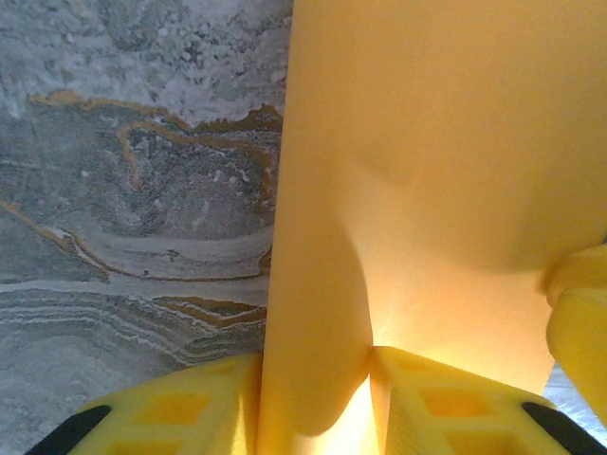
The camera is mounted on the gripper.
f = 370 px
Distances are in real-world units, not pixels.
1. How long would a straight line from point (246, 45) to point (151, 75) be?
around 0.7 inches
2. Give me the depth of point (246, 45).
around 2.6 inches
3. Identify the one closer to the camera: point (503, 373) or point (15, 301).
point (15, 301)
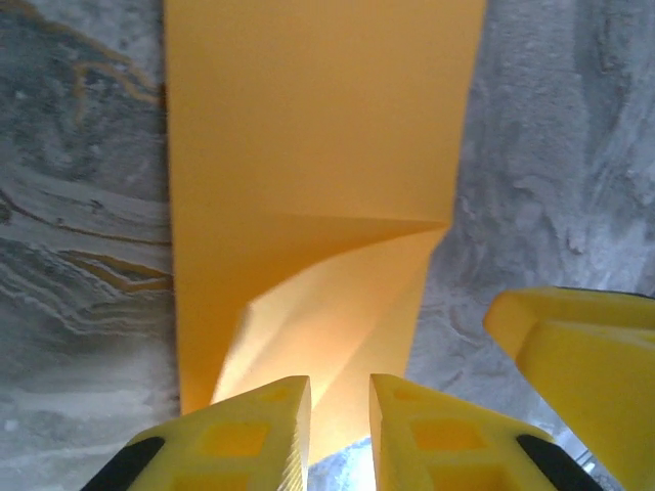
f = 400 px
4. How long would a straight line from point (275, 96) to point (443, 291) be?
around 4.4 inches
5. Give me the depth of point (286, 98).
around 3.8 inches
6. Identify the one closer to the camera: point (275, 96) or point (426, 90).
point (275, 96)
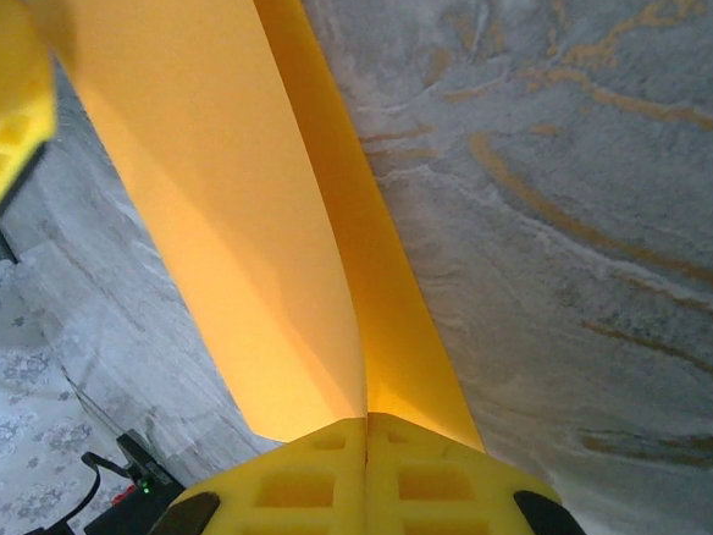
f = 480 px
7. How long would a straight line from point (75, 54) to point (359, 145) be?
around 4.0 inches
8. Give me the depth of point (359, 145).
around 3.1 inches
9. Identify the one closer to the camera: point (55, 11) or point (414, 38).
point (414, 38)
